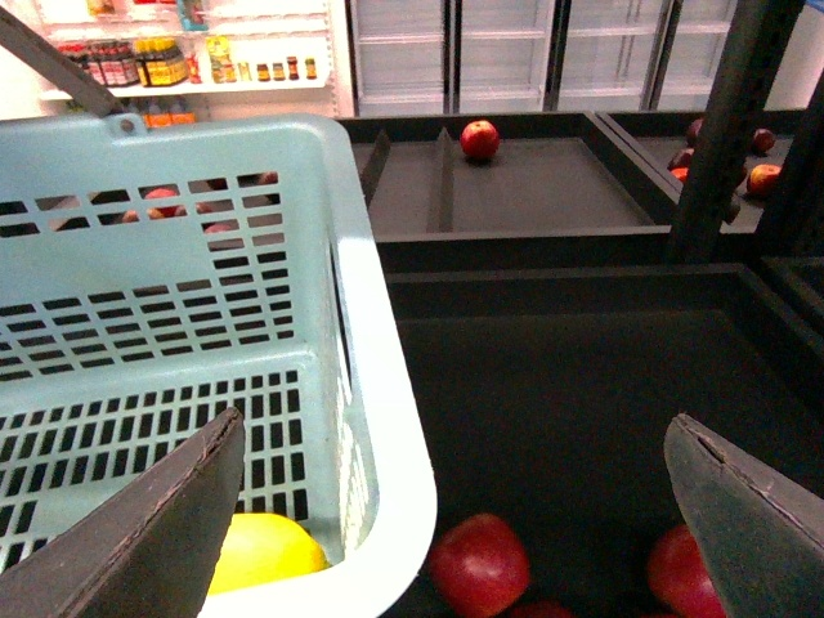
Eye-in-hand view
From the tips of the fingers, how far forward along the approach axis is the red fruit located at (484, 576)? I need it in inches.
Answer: 5.2
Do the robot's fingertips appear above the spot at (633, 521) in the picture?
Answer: yes
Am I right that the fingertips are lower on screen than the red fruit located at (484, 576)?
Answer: no
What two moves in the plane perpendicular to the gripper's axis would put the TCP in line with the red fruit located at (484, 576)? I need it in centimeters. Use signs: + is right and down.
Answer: [+4.0, +25.0]
